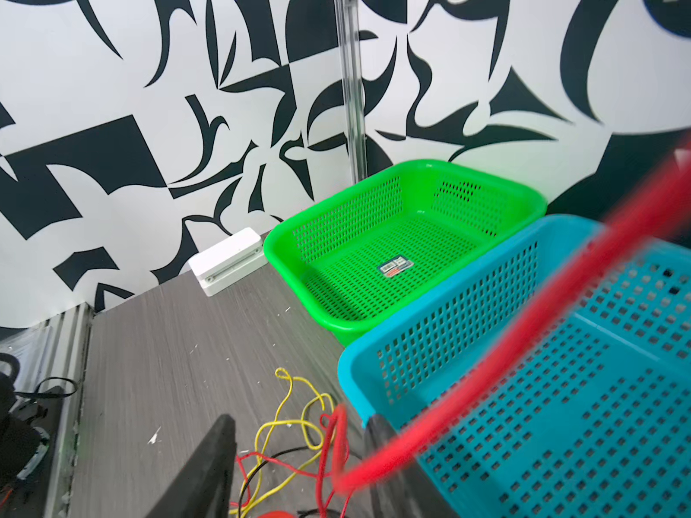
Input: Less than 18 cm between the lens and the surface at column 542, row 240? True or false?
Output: False.
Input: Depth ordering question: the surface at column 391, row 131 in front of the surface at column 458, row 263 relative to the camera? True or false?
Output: False.
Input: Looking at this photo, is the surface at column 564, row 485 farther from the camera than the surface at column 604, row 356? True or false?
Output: False.
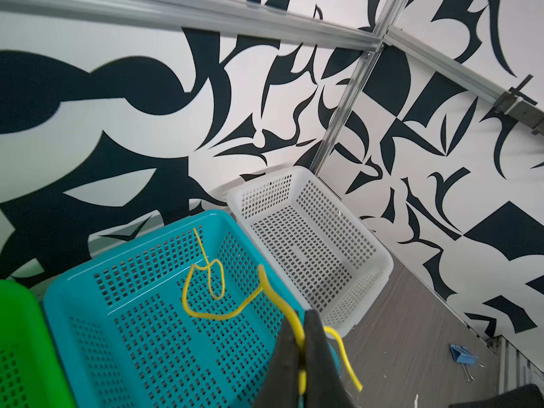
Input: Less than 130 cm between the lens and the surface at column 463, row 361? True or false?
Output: True.
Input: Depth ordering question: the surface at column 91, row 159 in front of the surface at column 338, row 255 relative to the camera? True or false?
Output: True.
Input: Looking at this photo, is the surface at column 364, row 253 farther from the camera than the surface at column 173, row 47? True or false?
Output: True.
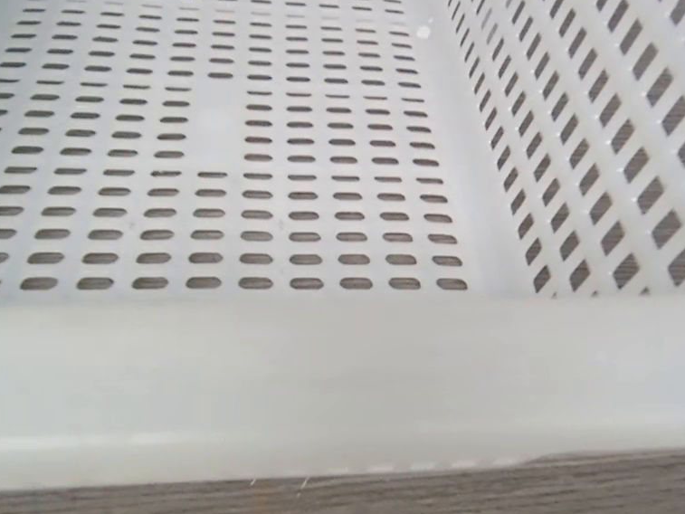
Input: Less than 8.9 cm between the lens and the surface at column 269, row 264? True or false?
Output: False.
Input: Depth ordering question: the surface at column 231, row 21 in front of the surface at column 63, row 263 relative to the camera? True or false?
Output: False.
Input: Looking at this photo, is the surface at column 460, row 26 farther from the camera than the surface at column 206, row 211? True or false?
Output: True.
